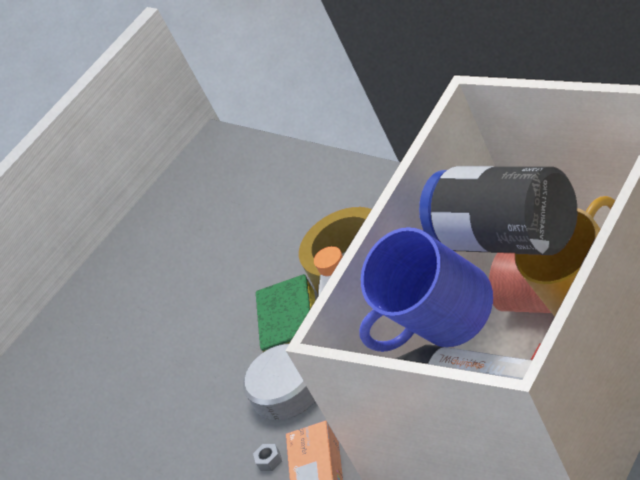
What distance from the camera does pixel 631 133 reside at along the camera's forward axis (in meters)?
1.799

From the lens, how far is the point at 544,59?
2.312m

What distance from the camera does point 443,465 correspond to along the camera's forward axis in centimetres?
170.7

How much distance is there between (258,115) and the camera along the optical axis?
377.7cm

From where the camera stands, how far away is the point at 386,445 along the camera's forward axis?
173.2cm

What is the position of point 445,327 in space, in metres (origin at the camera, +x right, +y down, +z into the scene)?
(0.116, 0.081, 1.663)

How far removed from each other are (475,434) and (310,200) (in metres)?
0.614

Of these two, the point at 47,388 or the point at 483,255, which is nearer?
the point at 483,255

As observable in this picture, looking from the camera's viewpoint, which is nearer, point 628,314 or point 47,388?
point 628,314

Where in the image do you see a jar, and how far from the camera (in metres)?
[500,209], 1.694 metres

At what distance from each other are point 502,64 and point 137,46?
0.485 metres

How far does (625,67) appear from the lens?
7.294ft

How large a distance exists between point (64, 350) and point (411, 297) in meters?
0.590

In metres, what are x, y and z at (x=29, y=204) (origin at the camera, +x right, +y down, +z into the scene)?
(-0.354, -0.043, 2.184)

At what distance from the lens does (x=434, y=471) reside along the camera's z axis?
5.660 feet

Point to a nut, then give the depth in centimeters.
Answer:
(265, 453), 190.6 centimeters

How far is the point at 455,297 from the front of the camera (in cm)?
164.4

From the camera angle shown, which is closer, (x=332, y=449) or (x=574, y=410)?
(x=574, y=410)

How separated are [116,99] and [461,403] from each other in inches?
32.30
